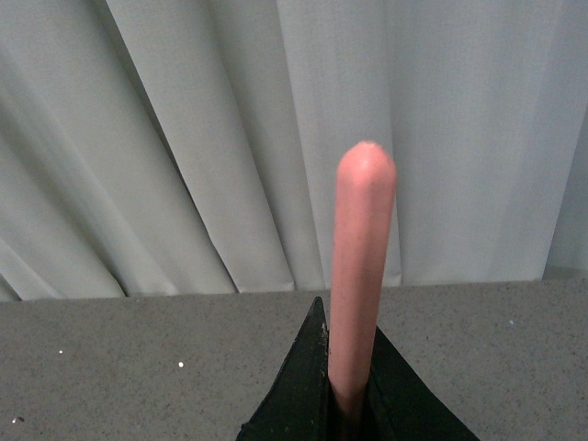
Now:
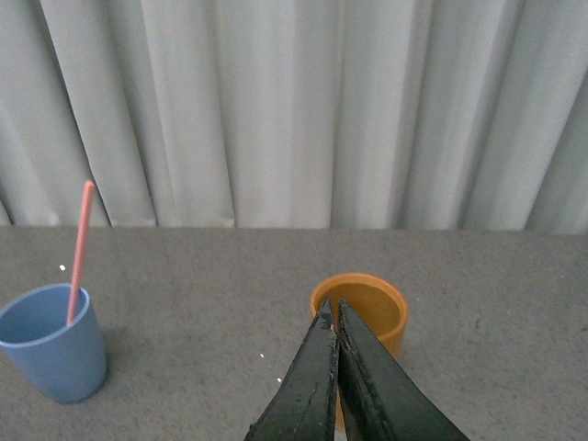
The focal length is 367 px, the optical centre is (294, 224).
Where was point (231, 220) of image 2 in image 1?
[397, 277]
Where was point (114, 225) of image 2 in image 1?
[242, 292]
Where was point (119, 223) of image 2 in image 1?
[249, 289]
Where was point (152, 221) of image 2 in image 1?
[289, 285]
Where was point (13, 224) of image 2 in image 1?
[127, 296]
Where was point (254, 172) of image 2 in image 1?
[435, 215]
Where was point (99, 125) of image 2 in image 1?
[219, 188]
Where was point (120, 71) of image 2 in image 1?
[238, 105]
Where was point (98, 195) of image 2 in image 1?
[221, 263]
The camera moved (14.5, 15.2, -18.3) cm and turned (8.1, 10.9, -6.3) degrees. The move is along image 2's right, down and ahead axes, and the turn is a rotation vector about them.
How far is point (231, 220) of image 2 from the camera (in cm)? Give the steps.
Match in image 1: (397, 277)
Lens distortion: small
With the camera's turn undone = (397, 277) rotated by (-8.1, -10.9, 6.3) degrees = (318, 336)
Shift in y = 336 − 220 = 116 px
Pixels from centre = 336 − 224 = 112 px
Depth = (focal length × move down − pixels from centre × move ahead) / shift = (367 × 15.2 − 112 × (-18.3)) / 116 = (5578.4 − (-2049.6)) / 116 = 7628 / 116 = 65.8 cm
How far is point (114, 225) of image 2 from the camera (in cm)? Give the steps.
Match in image 1: (242, 292)
Lens distortion: small
With the camera's turn undone = (242, 292) rotated by (-8.1, -10.9, 6.3) degrees = (153, 342)
Shift in y = 342 − 225 = 117 px
Pixels from centre = 342 − 224 = 118 px
Depth = (focal length × move down − pixels from centre × move ahead) / shift = (367 × 15.2 − 118 × (-18.3)) / 117 = (5578.4 − (-2159.4)) / 117 = 7737.8 / 117 = 66.1 cm
